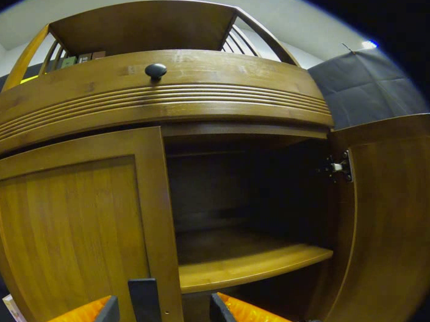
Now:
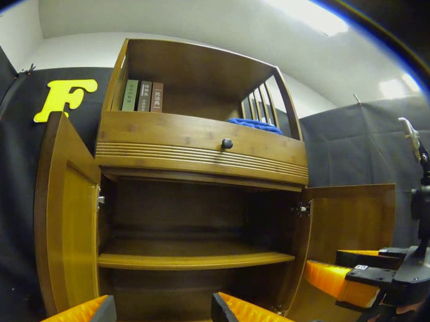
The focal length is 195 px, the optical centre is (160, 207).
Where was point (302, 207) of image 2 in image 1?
[335, 165]
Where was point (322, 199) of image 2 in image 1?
[365, 145]
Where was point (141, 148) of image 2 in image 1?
[27, 120]
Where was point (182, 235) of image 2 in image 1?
hidden
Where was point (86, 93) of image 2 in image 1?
hidden
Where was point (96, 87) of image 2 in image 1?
hidden
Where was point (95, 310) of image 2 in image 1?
on the gripper
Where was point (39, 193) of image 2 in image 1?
moved
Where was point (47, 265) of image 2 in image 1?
moved
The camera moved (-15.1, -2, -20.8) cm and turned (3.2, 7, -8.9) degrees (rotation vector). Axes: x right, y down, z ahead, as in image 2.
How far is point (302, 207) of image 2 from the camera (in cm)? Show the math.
In image 1: (335, 165)
Lens distortion: too large to triangulate
Estimated depth ≈ 43.9 cm
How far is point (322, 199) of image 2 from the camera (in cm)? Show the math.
In image 1: (365, 145)
Lens distortion: too large to triangulate
Estimated depth ≈ 37.2 cm
